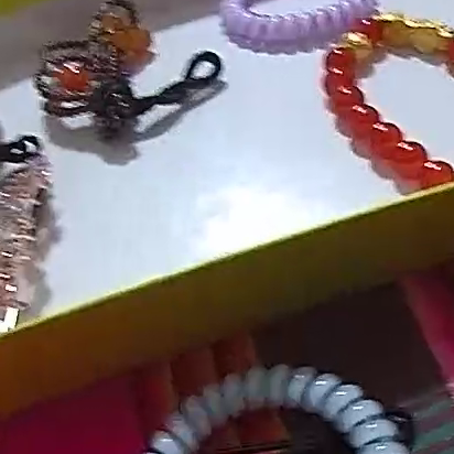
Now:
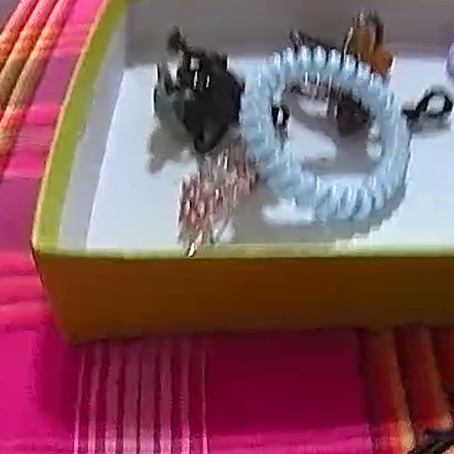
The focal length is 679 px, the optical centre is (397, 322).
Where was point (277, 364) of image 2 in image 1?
[58, 438]
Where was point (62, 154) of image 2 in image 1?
out of view
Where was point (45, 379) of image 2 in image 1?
out of view
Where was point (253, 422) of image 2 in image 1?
out of view
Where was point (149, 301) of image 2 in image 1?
out of view
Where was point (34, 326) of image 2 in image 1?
out of view
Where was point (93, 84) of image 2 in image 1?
out of view
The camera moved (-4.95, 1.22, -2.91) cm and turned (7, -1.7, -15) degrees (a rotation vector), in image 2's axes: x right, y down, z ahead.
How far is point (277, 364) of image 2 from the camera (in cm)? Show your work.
In image 1: (58, 438)
Lens distortion: too large to triangulate
Depth ~ 16.7 cm
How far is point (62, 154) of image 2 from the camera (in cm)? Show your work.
In image 1: out of view, so can't triangulate
Depth ~ 16.1 cm
